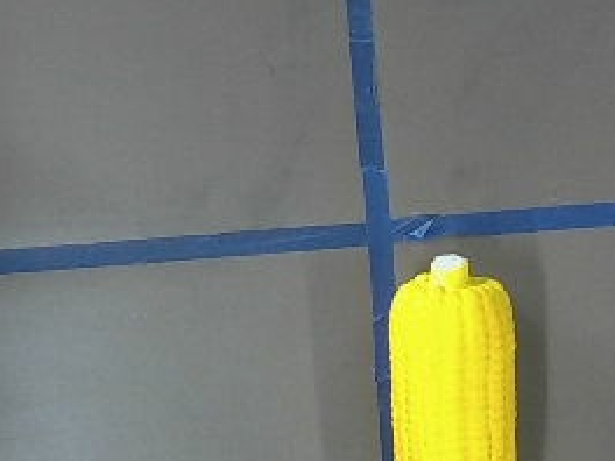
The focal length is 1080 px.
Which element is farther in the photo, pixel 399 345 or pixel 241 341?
pixel 241 341

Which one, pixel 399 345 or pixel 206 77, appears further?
pixel 206 77

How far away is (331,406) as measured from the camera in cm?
45.2

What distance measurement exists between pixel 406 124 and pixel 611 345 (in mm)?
126

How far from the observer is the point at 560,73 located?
43.5 centimetres

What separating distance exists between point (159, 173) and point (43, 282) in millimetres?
66

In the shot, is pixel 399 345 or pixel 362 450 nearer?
pixel 399 345

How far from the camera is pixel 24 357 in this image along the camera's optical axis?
456mm

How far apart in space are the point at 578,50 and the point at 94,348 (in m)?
0.232

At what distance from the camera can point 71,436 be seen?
45.8cm

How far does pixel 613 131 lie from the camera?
43.6 centimetres

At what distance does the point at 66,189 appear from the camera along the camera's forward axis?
44.8cm

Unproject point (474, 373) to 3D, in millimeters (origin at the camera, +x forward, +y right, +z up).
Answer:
(400, 62, -54)

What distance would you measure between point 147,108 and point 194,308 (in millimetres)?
83

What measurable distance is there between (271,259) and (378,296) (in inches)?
1.84

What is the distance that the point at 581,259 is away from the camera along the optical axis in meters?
0.442

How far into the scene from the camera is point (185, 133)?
443 millimetres

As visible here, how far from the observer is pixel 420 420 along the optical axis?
408 mm

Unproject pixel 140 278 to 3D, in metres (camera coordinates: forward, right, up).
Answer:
(0.450, -0.068, -0.020)

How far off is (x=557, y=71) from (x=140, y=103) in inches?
6.56

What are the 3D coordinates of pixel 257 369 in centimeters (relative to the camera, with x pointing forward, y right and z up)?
(45.2, -2.1, -5.8)
